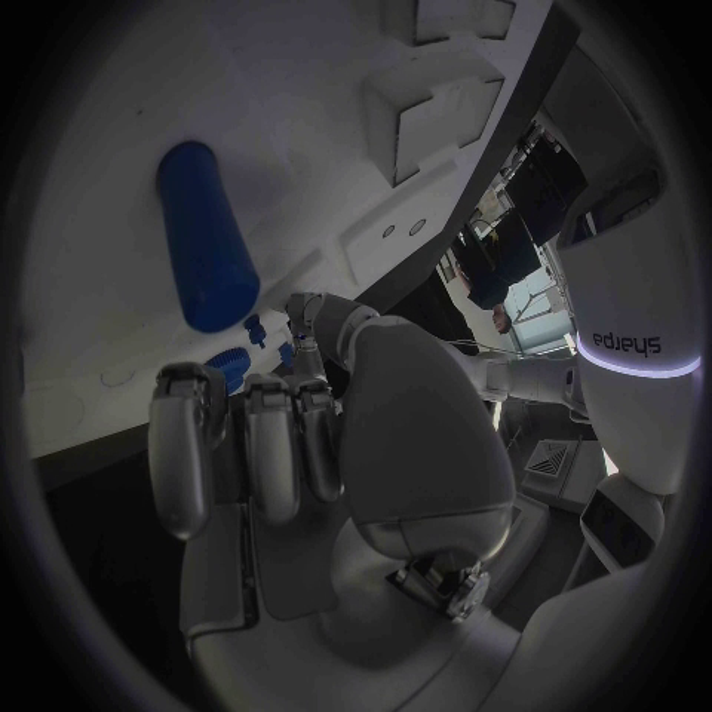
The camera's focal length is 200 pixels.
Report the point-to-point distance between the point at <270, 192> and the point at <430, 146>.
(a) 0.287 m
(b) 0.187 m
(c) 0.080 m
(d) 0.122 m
(c)
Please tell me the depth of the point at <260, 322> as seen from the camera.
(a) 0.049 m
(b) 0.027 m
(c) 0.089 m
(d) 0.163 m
(d)
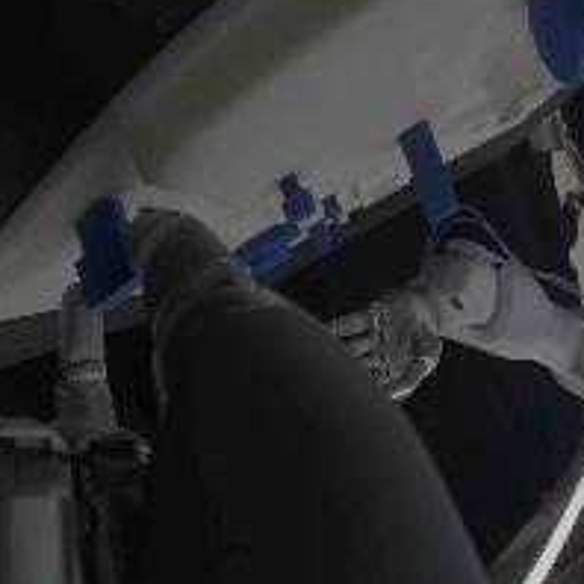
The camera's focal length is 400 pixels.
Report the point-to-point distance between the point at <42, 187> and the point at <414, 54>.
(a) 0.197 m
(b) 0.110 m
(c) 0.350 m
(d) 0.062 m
(b)
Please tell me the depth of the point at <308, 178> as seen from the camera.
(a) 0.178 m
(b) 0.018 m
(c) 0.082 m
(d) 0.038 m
(a)
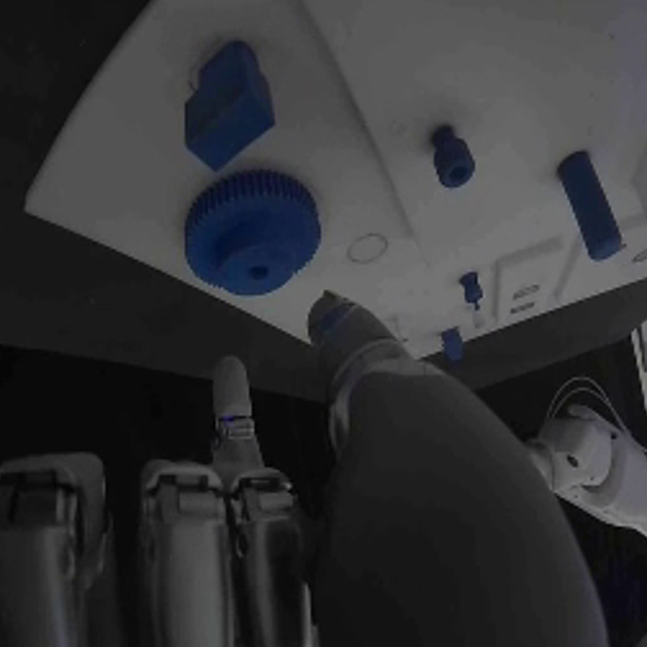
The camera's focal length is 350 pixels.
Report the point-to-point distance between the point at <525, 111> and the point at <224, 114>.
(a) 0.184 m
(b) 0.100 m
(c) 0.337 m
(b)
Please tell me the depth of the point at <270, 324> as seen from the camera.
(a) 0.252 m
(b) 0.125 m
(a)
